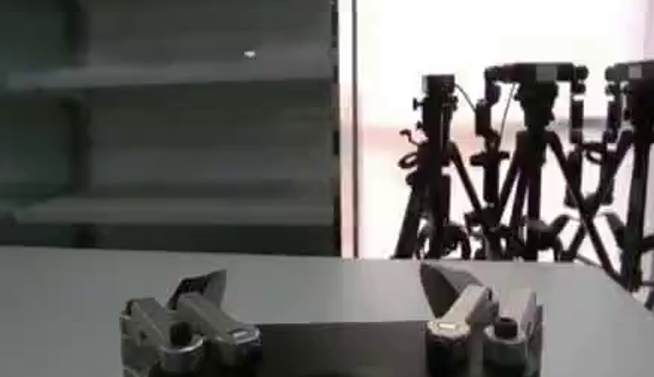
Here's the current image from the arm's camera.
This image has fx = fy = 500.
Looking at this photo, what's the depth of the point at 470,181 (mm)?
1328 mm.
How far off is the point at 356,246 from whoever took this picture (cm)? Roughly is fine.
162 cm.
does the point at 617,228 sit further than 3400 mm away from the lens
No.
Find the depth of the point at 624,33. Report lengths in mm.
1620 mm.
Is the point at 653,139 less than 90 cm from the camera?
No.
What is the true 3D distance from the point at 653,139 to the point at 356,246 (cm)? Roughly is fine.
88 cm.
